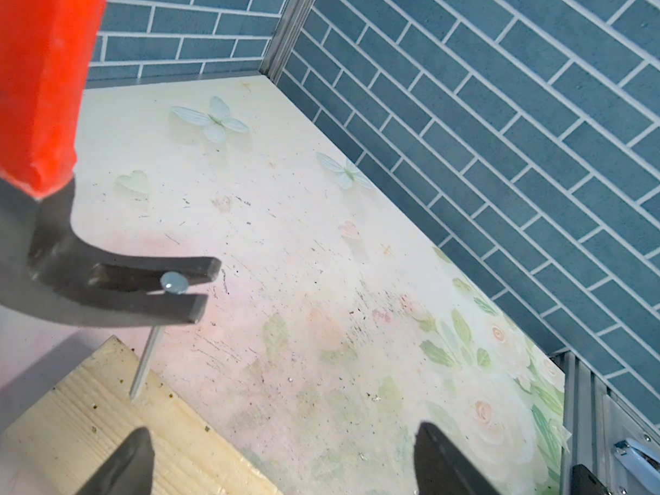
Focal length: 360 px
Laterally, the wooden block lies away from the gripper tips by 125 mm left.
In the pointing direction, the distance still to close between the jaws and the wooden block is 80 mm.
